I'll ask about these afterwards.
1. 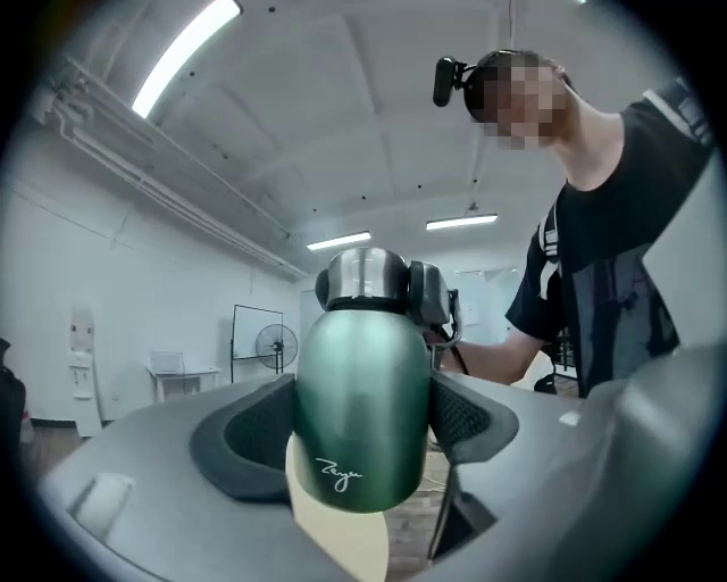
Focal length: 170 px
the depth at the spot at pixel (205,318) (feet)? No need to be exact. 7
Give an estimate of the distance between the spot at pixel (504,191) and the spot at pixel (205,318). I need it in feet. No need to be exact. 19
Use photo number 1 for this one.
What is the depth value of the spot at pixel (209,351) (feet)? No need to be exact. 7
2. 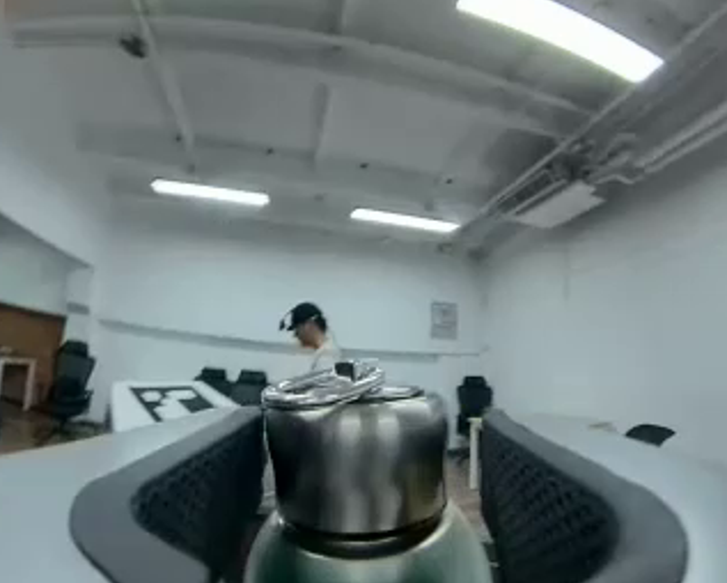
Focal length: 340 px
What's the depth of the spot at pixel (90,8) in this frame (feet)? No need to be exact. 6
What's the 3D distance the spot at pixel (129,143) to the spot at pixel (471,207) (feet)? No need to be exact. 14
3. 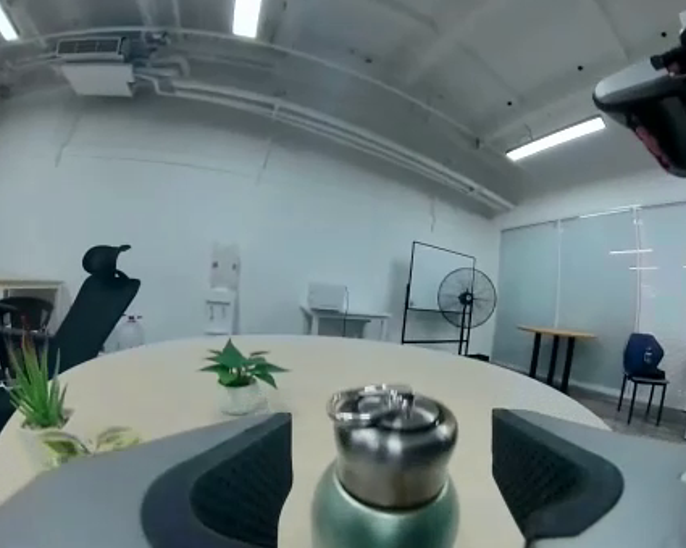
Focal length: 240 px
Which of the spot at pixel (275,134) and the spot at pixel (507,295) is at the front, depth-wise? spot at pixel (275,134)
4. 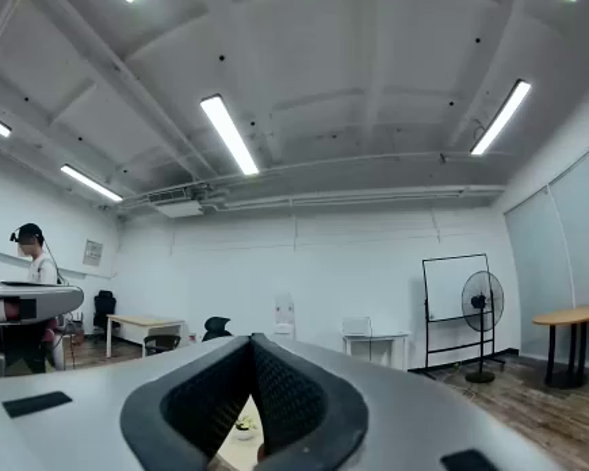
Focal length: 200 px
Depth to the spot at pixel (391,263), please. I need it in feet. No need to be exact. 10
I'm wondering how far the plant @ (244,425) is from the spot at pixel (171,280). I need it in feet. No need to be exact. 12
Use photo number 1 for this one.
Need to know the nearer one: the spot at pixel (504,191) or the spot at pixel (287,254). spot at pixel (504,191)
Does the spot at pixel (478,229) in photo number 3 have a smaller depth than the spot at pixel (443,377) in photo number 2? yes
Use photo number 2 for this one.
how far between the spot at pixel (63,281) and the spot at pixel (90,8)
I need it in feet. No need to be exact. 12
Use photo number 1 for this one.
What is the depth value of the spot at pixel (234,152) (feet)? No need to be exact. 6
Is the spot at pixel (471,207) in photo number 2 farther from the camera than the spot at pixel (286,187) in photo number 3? yes
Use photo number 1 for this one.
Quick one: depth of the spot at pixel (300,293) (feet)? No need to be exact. 14
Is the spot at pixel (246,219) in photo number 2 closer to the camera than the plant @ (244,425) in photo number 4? no
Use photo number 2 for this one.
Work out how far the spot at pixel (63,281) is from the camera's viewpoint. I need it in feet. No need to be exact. 13
